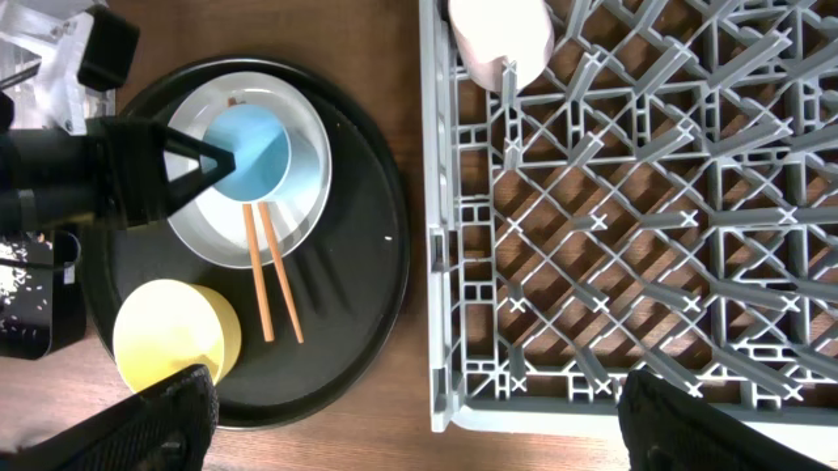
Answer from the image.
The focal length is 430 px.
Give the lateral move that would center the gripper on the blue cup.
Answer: 108 millimeters to the left
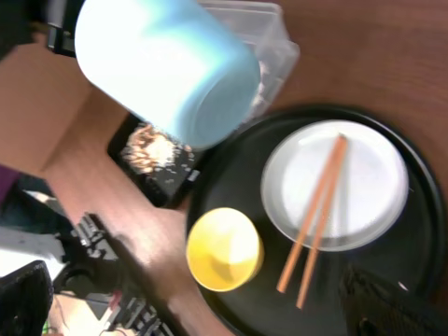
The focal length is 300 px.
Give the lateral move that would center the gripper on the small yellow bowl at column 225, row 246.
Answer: 48 millimeters to the right
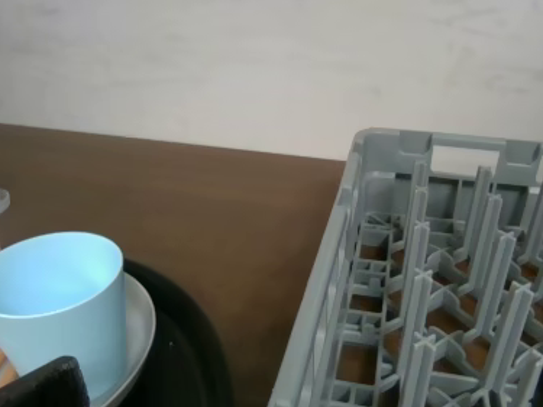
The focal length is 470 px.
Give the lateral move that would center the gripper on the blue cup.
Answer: 161 millimeters to the left
